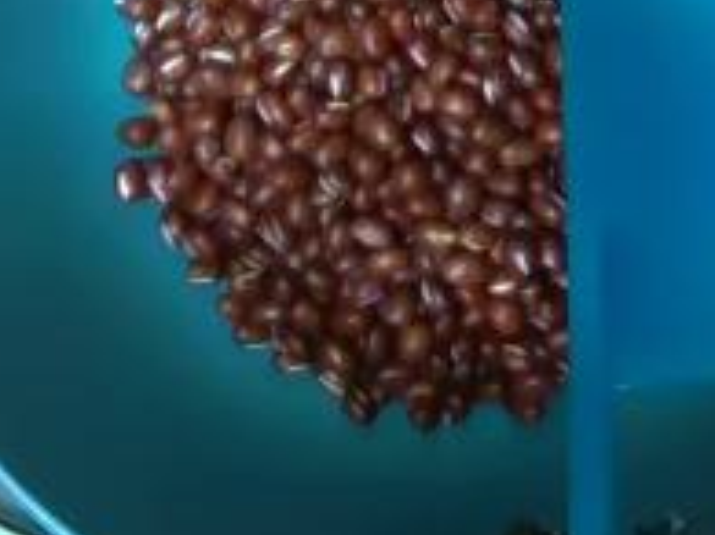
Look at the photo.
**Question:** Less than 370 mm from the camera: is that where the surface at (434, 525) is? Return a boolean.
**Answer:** True

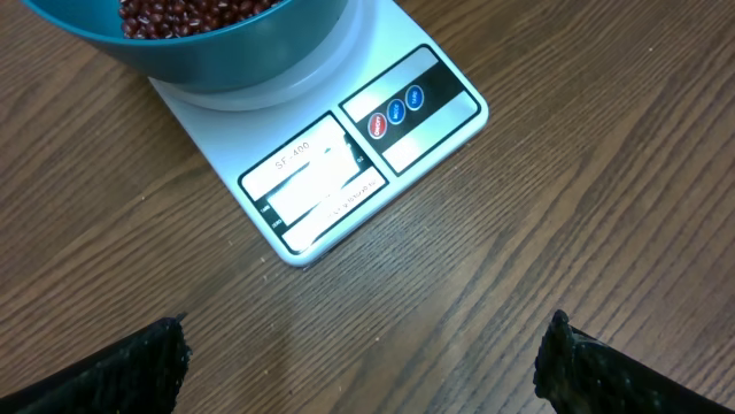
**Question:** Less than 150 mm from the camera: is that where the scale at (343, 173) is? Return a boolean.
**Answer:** False

